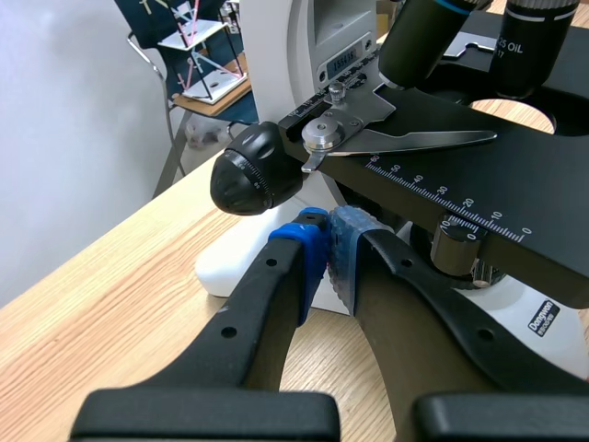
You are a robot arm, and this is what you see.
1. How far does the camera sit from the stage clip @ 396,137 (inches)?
approx. 5.8 in
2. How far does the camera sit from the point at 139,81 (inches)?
approx. 52.0 in
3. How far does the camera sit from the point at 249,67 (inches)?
approx. 8.3 in
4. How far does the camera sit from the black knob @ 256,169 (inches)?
approx. 8.6 in
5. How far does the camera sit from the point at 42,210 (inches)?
approx. 40.9 in
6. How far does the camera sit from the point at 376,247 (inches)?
approx. 3.9 in
